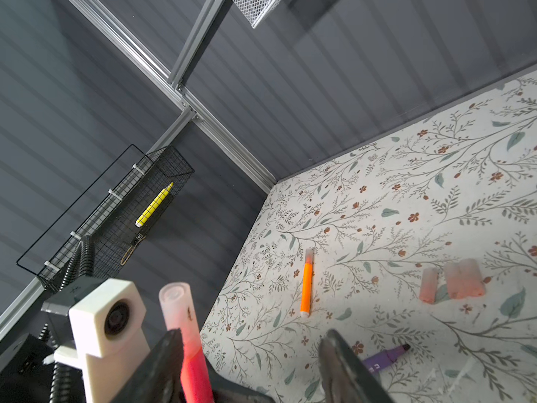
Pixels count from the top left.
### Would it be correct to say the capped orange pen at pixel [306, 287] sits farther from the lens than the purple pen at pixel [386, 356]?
yes

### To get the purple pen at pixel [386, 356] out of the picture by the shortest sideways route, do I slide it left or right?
right

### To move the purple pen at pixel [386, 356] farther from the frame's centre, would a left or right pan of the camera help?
left

